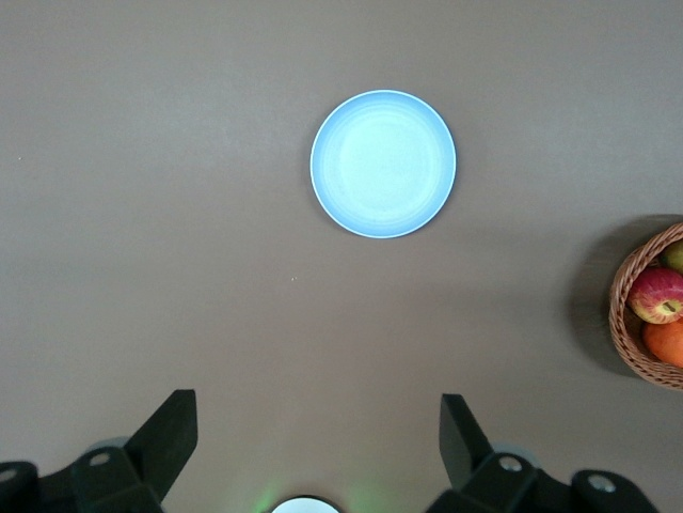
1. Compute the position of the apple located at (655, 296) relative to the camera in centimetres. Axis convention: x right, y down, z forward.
(39.8, 4.5, 52.5)
